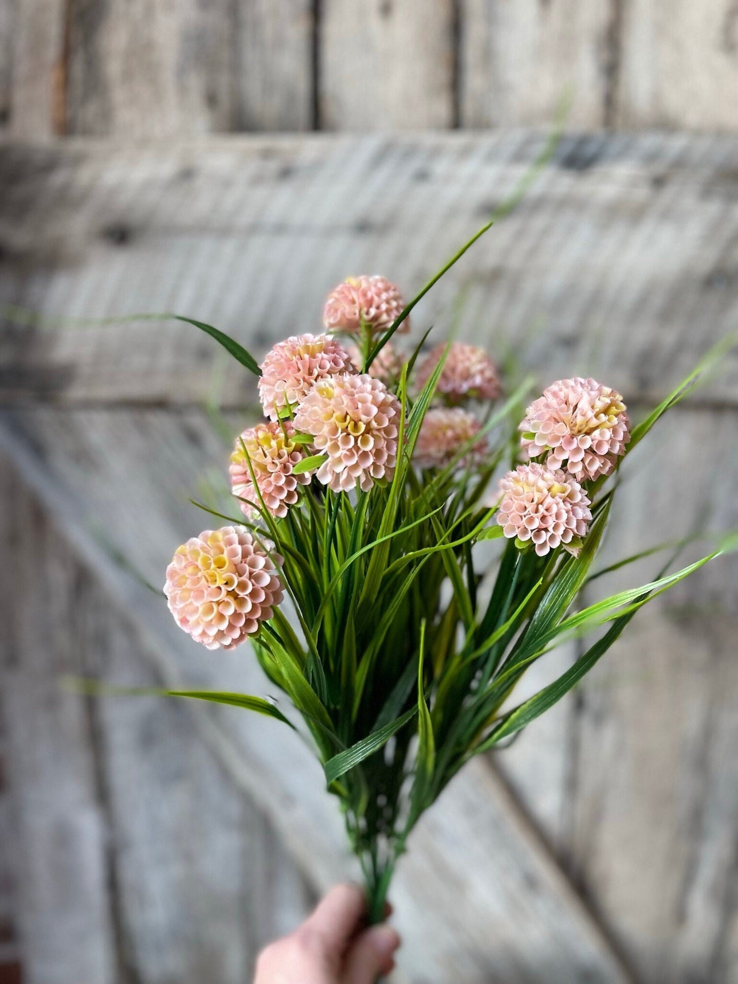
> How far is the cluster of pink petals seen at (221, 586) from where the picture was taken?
Somewhere near 357 millimetres.
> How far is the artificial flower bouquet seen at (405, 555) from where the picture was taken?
Somewhere near 390 millimetres.
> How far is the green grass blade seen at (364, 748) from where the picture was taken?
Somewhere near 403 millimetres.
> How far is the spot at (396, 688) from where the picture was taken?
Somewhere near 462 millimetres.
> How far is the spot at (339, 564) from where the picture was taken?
Somewhere near 411 millimetres.
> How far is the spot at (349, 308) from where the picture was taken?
Somewhere near 417 millimetres.
